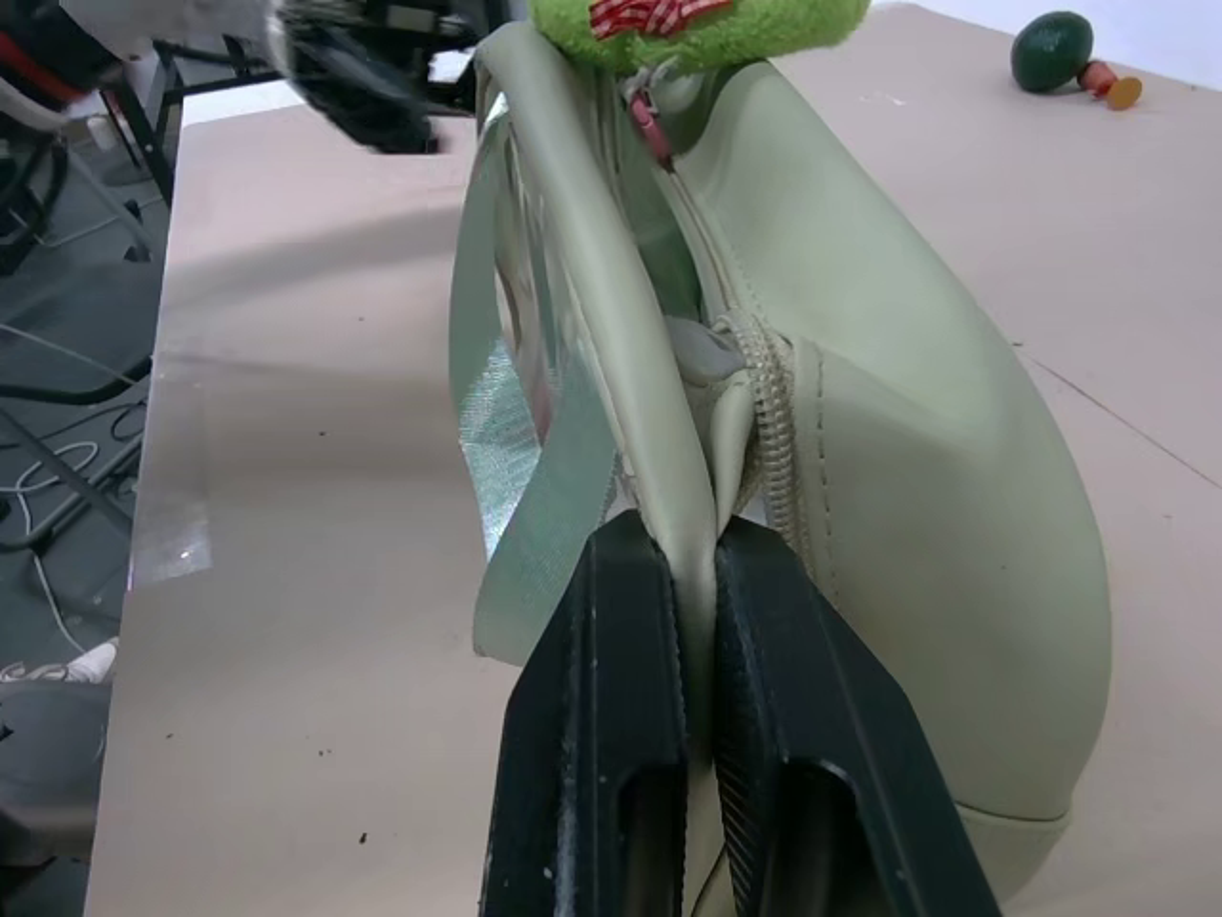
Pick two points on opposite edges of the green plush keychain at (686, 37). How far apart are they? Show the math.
True span ≈ 6.1 cm
Edge pixels: (548, 37), (844, 37)
Span in the image = 844 − 548 = 296 px
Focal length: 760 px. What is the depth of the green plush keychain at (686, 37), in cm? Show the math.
Distance from the camera = focal length × true span / span in the image = 760 × 6.1 / 296 = 15.7 cm
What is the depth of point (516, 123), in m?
0.134
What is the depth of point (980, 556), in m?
0.100
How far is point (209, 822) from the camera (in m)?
0.209
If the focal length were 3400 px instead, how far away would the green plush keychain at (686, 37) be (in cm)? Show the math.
Distance from the camera = focal length × true span / span in the image = 3400 × 6.1 / 296 = 70.1 cm
